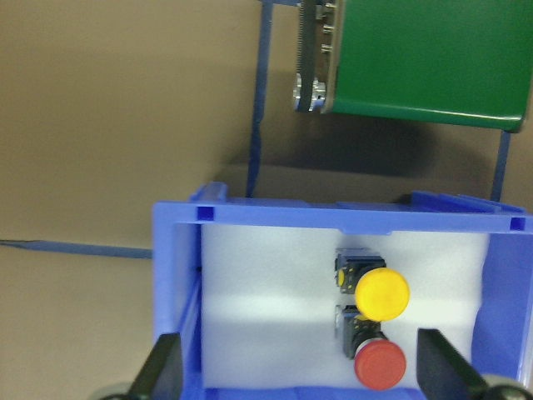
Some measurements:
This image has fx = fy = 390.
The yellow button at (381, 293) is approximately 3.9 centimetres in width.
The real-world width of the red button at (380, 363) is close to 3.7 centimetres.
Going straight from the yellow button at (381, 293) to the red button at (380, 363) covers 5.2 centimetres.
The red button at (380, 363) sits 27.4 centimetres from the camera.
